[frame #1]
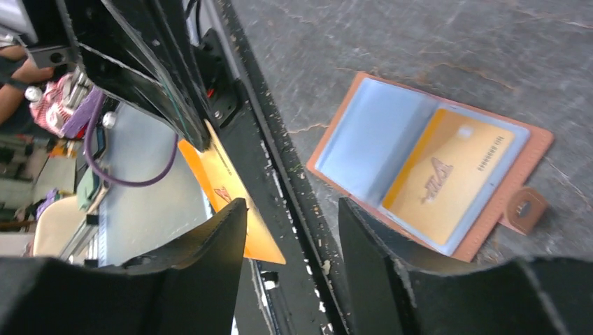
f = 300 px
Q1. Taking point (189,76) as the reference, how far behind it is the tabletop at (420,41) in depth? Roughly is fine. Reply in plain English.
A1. The distance from the camera to the tabletop at (420,41) exceeds that to point (189,76) by 11 cm.

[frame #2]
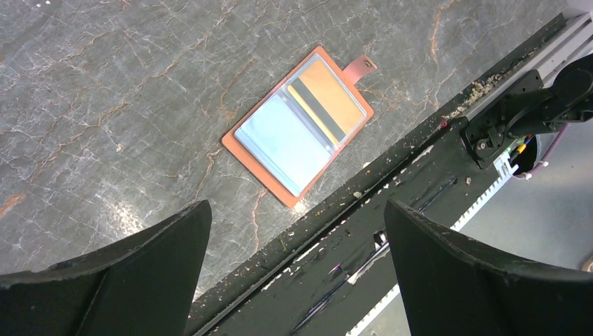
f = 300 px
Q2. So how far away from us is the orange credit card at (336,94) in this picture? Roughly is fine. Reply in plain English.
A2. In camera coordinates, the orange credit card at (336,94) has a depth of 35 cm.

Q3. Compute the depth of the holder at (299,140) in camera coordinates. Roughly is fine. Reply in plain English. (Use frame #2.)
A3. The distance between the lens and the holder at (299,140) is 33 cm.

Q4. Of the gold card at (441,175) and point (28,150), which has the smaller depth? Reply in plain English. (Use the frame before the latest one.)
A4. In the depth comparison of the gold card at (441,175) and point (28,150), the closer one is the gold card at (441,175).

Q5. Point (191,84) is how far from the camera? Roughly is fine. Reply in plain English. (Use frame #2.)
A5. By my estimate, point (191,84) is 30 cm from the camera.

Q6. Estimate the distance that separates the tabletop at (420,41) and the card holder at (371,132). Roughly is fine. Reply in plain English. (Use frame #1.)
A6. The tabletop at (420,41) and the card holder at (371,132) sit about 9 cm from each other.

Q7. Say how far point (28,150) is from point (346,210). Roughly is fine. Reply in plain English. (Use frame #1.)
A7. Taking depth into account, point (28,150) and point (346,210) are 683 cm apart.

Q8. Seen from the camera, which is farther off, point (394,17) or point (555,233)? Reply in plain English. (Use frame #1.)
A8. Between point (394,17) and point (555,233), the one lying at greater depth is point (394,17).

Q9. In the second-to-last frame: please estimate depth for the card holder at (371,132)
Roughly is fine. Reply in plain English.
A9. Along the camera's viewing axis, the card holder at (371,132) is 25 cm out.

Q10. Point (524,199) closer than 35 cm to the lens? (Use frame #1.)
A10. yes

